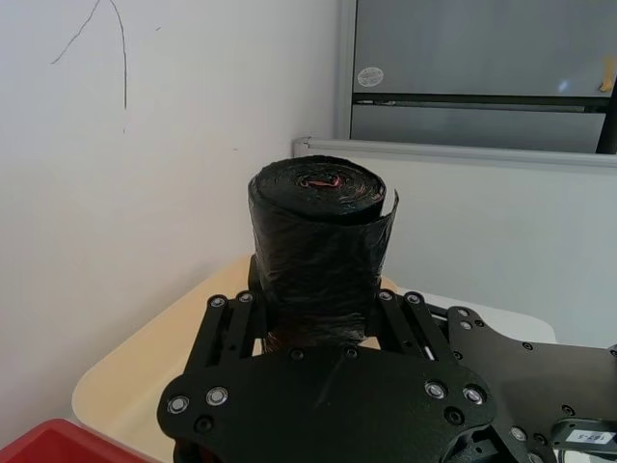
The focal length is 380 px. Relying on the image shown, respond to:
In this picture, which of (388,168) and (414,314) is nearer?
(414,314)

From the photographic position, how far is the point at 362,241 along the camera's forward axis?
128 millimetres

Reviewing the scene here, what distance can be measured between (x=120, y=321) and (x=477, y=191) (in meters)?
0.653

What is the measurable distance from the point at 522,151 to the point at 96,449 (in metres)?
0.758

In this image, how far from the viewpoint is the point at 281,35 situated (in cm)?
66.3

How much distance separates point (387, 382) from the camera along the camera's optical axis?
0.102 meters

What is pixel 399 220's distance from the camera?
798 mm

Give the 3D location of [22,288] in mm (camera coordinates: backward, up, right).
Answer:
(-342, -51, -260)

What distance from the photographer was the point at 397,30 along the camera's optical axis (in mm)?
950

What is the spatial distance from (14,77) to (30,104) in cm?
2.2

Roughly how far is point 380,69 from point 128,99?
0.754 metres

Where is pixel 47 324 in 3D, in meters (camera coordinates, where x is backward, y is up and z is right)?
(-0.373, -0.091, -0.258)

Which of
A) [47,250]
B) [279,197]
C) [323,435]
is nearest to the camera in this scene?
[323,435]

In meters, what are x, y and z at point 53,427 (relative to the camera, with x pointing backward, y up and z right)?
(-0.306, -0.159, -0.207)

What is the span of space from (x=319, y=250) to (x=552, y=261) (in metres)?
0.770

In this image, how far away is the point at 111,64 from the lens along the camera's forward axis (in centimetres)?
37.3

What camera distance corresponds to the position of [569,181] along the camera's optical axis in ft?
2.254

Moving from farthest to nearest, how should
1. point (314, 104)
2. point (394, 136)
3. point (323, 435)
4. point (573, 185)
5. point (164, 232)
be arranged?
point (394, 136)
point (314, 104)
point (573, 185)
point (164, 232)
point (323, 435)

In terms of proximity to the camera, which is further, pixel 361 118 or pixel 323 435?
pixel 361 118

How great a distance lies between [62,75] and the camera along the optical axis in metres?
0.332

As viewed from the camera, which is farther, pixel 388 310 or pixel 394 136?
pixel 394 136

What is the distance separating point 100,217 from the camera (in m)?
0.407

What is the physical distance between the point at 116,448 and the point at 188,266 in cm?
29.9
